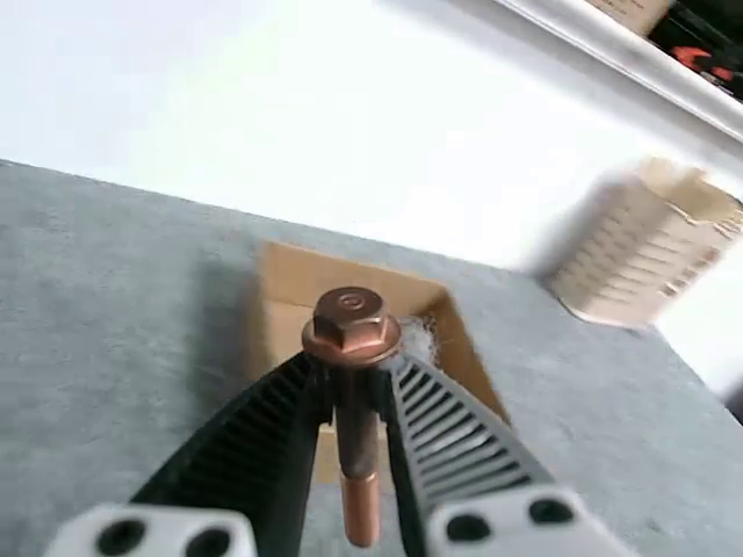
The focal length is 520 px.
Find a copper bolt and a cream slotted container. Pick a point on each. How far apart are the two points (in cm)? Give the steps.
Copper bolt: pixel (352, 332), depth: about 10.2 cm
Cream slotted container: pixel (644, 248), depth: about 54.3 cm
Offset in the image plane: about 28.9 cm
Depth offset = 54.3 - 10.2 = 44.1 cm
Distance = sqrt(offset in the image plane^2 + depth offset^2) = sqrt(28.9^2 + 44.1^2) = 52.7 cm
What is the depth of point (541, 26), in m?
0.403
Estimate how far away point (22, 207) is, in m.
0.350
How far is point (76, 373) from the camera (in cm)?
27.5
